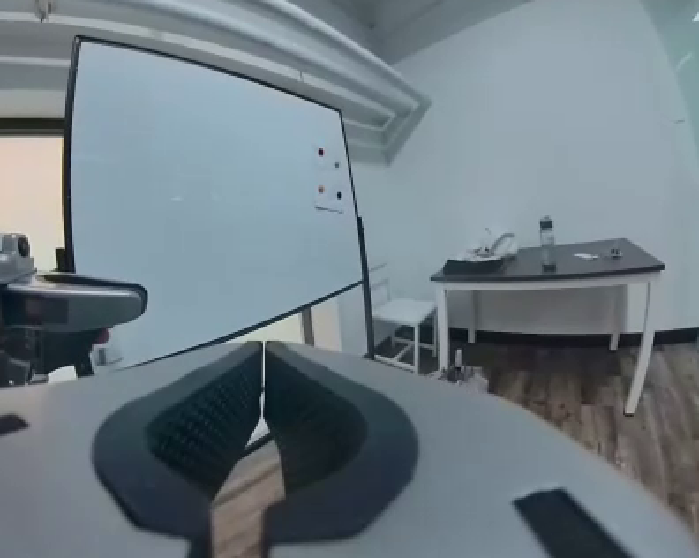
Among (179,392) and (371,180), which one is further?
(371,180)

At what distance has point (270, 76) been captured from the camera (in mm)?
1079

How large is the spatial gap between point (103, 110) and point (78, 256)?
38.2 cm

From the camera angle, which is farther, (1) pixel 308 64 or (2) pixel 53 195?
(1) pixel 308 64

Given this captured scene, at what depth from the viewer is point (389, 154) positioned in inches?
94.96

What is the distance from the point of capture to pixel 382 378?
8.3 cm

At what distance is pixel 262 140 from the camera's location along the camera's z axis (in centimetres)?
82.5

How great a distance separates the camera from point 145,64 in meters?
0.432

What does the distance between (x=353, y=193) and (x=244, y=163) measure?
2.260 feet

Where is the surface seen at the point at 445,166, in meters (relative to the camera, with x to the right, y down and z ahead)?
(0.852, -0.897, 2.163)

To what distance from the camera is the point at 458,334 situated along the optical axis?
8.272 ft

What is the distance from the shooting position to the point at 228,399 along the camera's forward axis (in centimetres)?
8.1

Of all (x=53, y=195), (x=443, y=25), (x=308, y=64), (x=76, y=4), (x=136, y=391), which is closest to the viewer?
(x=136, y=391)

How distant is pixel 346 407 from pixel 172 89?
0.875 meters

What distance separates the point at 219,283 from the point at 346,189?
817 millimetres

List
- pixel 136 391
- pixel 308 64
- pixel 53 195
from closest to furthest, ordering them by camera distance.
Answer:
pixel 136 391 < pixel 53 195 < pixel 308 64

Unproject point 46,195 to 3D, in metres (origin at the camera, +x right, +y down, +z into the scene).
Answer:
(-1.324, -0.298, 0.649)

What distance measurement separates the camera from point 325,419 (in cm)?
7.7

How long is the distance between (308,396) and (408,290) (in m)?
2.606

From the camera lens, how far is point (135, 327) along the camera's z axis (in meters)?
0.531

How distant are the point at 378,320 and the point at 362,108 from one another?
1725mm

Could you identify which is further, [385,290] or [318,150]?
[385,290]

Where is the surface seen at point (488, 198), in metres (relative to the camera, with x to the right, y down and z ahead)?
(1.120, -0.576, 2.052)
